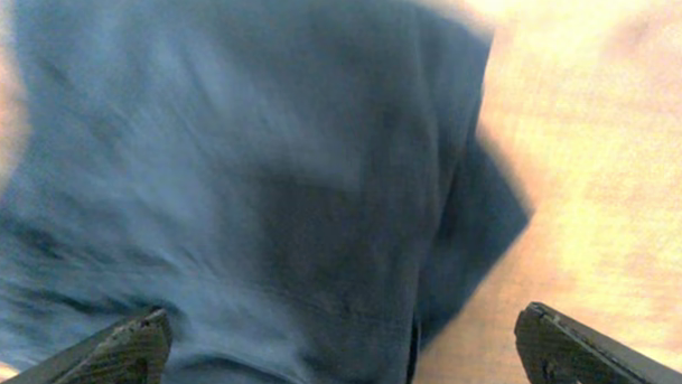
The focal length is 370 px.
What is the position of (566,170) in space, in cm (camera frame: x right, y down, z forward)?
(13.4, -1.3, 21.3)

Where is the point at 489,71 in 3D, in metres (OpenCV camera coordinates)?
(0.099, -0.080, 0.241)

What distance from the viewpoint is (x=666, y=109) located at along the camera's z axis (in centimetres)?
21.6

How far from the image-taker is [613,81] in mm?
227

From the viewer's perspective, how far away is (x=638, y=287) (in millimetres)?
188

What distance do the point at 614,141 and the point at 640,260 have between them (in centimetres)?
7.1

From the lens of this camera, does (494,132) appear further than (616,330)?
Yes

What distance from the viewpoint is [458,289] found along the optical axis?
0.192 m

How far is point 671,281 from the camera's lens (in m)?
0.187

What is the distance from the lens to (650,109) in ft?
0.714

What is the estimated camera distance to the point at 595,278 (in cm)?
19.2

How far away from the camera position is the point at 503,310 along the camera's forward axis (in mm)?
194

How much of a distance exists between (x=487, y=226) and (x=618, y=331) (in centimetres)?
8.4

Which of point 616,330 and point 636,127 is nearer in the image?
point 616,330

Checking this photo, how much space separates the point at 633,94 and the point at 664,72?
0.084 ft

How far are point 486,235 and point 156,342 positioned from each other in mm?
165

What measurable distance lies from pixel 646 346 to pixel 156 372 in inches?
8.73

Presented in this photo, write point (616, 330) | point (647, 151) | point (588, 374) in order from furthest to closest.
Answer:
point (647, 151) > point (616, 330) > point (588, 374)

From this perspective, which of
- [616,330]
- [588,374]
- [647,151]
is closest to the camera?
[588,374]

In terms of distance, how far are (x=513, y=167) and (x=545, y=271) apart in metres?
0.063

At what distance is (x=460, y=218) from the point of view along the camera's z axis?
0.640 ft

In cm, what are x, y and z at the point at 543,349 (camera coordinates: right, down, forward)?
(4.6, 3.6, 8.1)

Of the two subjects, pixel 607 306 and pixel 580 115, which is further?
pixel 580 115
